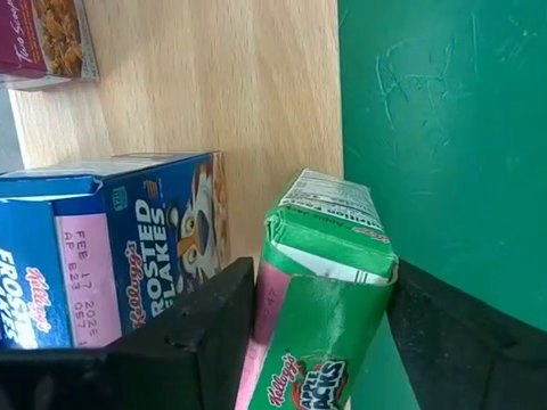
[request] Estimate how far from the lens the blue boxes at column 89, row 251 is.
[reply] around 4.0 inches
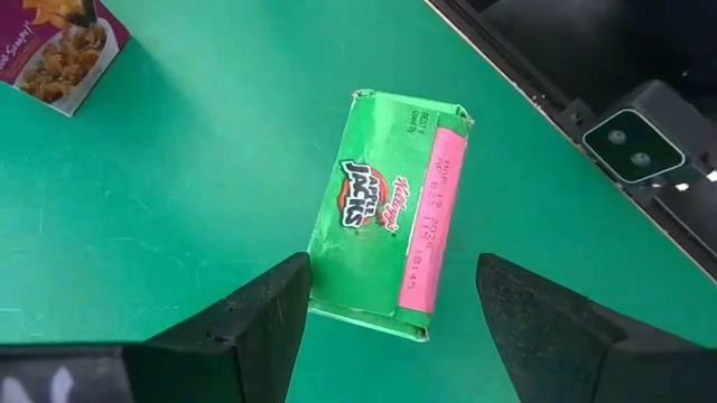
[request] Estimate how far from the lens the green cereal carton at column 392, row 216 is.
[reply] around 4.3 inches
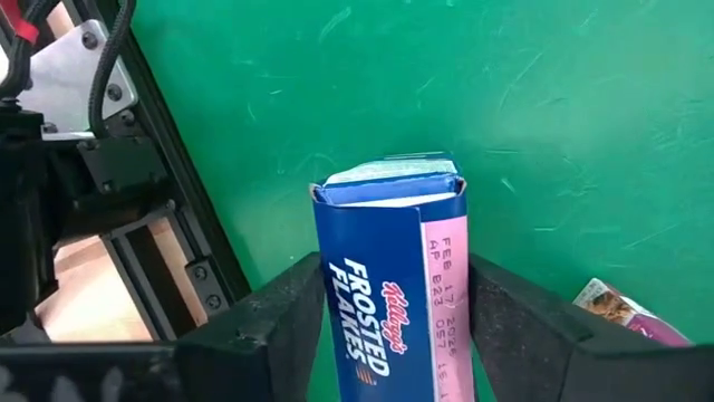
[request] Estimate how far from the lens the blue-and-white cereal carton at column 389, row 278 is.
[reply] around 3.5 inches
